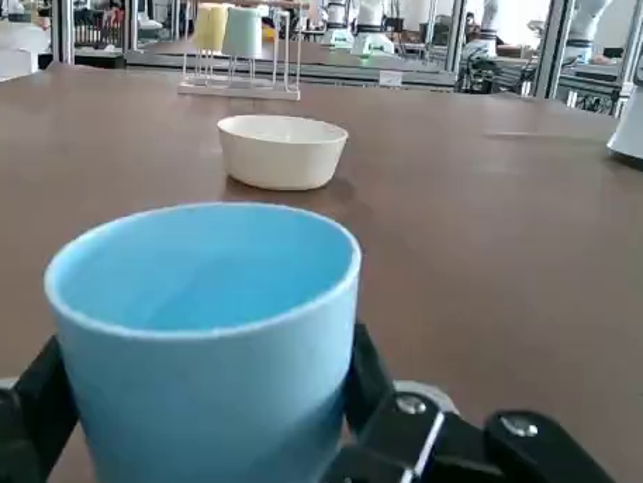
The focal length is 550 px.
Operator: I want to know how far the light-blue cup at (206, 316) is from the camera. In inches, please.
Robot: 6.4 inches.
Operator: In the gripper's frame, what is the left/right and up/down move toward the light-blue cup at (206, 316) in inches?
Robot: 0.2 inches to the left and 0.2 inches up to line up with the light-blue cup at (206, 316).
